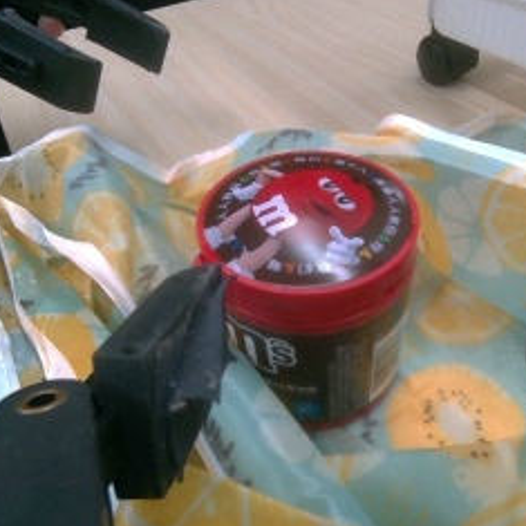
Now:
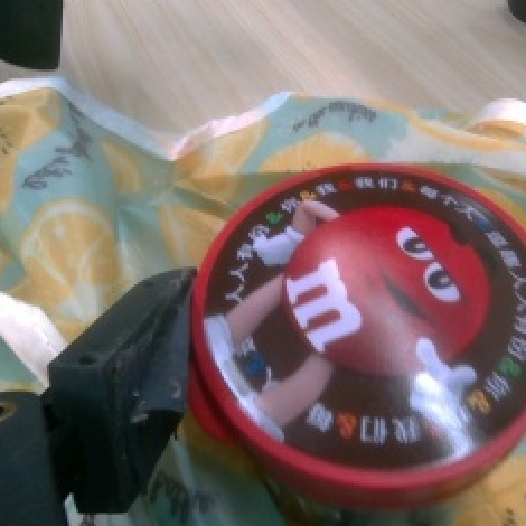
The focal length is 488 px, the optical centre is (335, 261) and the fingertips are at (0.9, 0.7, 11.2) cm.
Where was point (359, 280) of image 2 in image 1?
[296, 202]
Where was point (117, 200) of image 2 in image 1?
[131, 203]
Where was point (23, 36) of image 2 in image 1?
[74, 89]
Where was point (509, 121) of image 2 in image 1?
[394, 126]
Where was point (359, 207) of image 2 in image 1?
[296, 170]
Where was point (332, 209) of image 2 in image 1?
[279, 172]
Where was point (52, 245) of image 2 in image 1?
[92, 216]
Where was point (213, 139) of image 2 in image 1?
[197, 168]
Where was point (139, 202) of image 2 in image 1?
[145, 208]
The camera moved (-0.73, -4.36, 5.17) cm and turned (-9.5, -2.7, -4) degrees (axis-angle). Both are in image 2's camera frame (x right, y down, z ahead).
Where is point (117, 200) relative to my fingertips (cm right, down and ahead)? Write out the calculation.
Match in image 1: (131, 203)
Lens distortion: small
With the camera's turn undone = (131, 203) rotated by (9.5, 2.7, 4) degrees = (158, 107)
Shift in y = 107 - 200 = -93 px
Pixels from centre = 107 - 261 = -154 px
Depth = (focal length * move down - pixels from centre * move ahead) / shift = (488 * (-4.36) - (-154) * 5.17) / (-93) = (-2127.68 - (-796.18)) / (-93) = -1331.5 / (-93) = 14.3 cm
Right of the camera = (x - centre x) * depth / focal length = (117 - 335) * 14.3 / 488 = -6.4 cm
Down from the camera = (y - centre y) * depth / focal length = (200 - 261) * 14.3 / 488 = -1.8 cm
Offset = (right, down, depth) - fingertips = (-6.4, -1.8, 14.3) - (0.9, 0.7, 11.2) = (-7.3, -2.5, 3.1) cm
Would closing now pinch that exact spot? no
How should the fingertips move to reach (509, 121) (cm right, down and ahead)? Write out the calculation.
Match in image 1: (394, 126)
Lens distortion: small
With the camera's turn undone = (394, 126) rotated by (9.5, 2.7, 4) degrees = (435, 38)
Shift in y = 38 - 121 = -83 px
Pixels from centre = 38 - 261 = -223 px
Depth = (focal length * move down - pixels from centre * move ahead) / shift = (488 * (-4.36) - (-223) * 5.17) / (-83) = (-2127.68 - (-1152.91)) / (-83) = -974.77 / (-83) = 11.7 cm
Right of the camera = (x - centre x) * depth / focal length = (509 - 335) * 11.7 / 488 = 4.2 cm
Down from the camera = (y - centre y) * depth / focal length = (121 - 261) * 11.7 / 488 = -3.4 cm
Offset = (right, down, depth) - fingertips = (4.2, -3.4, 11.7) - (0.9, 0.7, 11.2) = (3.3, -4.1, 0.5) cm
Would closing now pinch that exact spot? no
